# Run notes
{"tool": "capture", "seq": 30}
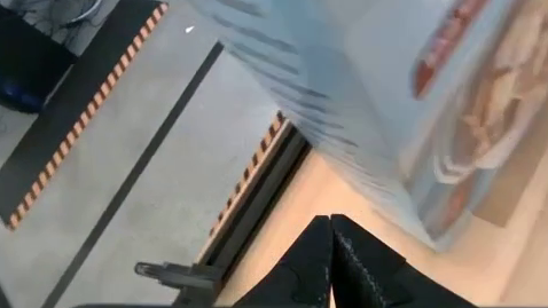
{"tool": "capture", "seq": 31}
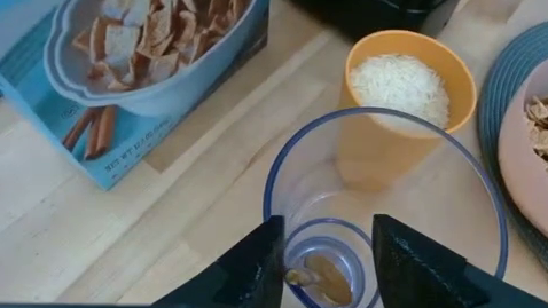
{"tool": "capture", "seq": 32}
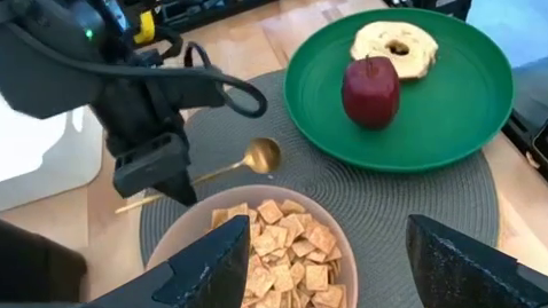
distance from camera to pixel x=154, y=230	0.40 m.
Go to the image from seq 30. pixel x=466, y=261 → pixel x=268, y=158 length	0.15 m.
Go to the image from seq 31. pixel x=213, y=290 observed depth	0.06 m.
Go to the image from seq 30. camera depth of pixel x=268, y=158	0.29 m.
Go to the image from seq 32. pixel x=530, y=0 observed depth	1.54 m.
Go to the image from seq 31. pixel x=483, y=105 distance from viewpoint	0.33 m.
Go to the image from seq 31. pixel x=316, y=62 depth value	0.35 m.
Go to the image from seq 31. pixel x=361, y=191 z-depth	0.17 m.
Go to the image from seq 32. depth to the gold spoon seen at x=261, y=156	0.42 m.
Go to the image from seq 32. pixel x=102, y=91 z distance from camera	0.23 m.
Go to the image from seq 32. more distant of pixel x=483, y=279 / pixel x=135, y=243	Pixel x=135, y=243.
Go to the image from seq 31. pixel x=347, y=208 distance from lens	0.17 m.
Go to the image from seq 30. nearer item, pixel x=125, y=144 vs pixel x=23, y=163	Pixel x=125, y=144.
